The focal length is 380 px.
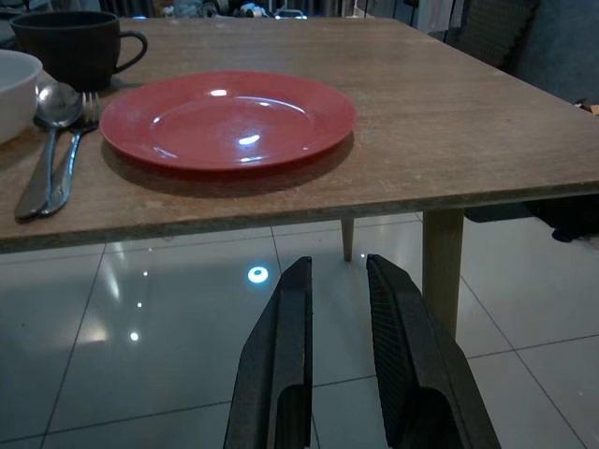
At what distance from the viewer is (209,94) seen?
0.396 m

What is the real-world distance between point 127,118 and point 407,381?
33.1 centimetres

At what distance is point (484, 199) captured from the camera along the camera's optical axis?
274mm

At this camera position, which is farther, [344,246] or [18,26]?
[344,246]

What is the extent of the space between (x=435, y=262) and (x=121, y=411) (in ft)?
2.554

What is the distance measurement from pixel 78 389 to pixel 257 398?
1038mm

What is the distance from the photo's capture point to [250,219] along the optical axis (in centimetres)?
24.5

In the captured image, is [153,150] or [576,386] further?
[576,386]

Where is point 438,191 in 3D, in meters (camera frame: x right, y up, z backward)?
(0.096, 0.023, -0.267)

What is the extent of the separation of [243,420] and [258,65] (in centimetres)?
52.4

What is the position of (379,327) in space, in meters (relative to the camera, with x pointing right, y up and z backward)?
(0.018, -0.024, -0.088)

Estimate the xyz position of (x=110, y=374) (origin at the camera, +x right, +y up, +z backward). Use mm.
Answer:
(-457, -363, -924)

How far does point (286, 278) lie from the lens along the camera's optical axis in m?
0.089

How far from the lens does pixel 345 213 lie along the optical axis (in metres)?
0.259

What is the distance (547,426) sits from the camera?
87.0 centimetres

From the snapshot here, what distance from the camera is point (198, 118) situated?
0.351 meters

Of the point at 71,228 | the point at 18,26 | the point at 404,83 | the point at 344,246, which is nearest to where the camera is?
the point at 71,228

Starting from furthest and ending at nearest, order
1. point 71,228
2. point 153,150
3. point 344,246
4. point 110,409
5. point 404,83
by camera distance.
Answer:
1. point 344,246
2. point 110,409
3. point 404,83
4. point 153,150
5. point 71,228

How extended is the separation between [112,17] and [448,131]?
37.7 cm

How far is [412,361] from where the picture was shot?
2.73 inches

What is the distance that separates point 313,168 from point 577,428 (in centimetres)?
97.4

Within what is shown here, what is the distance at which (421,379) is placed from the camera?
0.066m

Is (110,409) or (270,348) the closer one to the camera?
(270,348)
